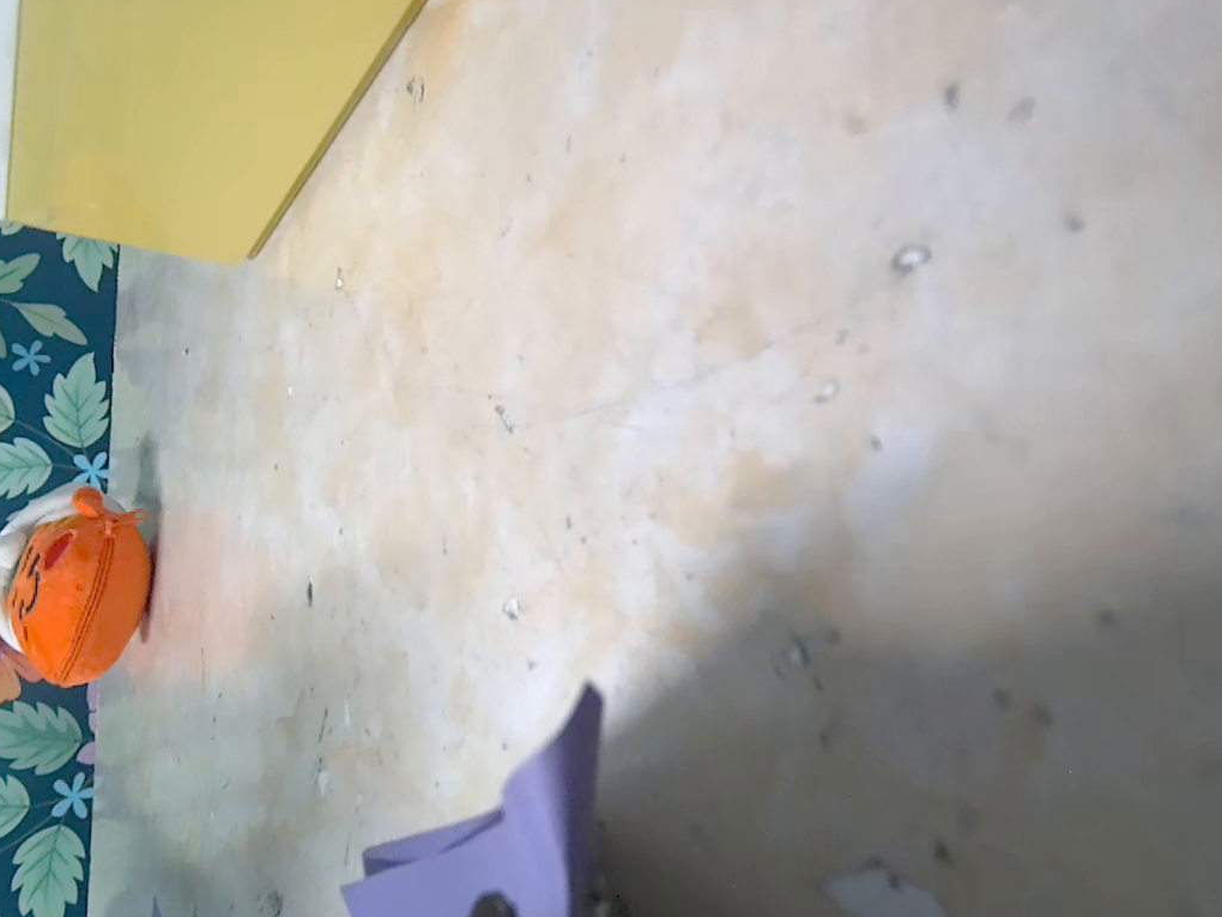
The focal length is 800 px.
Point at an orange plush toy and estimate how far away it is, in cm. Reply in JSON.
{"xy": [68, 563], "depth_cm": 40.4}
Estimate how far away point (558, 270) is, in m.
0.135
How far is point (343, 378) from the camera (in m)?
0.215
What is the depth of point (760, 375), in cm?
9.8
